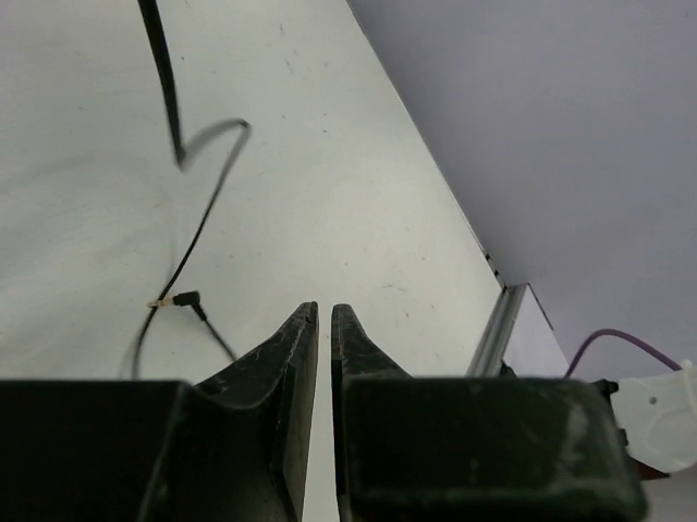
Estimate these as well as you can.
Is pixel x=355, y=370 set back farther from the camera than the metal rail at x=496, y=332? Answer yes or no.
no

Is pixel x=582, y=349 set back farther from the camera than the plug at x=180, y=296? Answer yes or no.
yes

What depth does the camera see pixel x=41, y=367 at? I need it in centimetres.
roughly 19.8 centimetres

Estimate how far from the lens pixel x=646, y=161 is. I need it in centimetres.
roughly 52.7 centimetres

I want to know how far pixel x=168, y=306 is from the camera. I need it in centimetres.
roughly 25.1 centimetres

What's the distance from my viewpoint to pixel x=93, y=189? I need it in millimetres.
roughly 240 millimetres

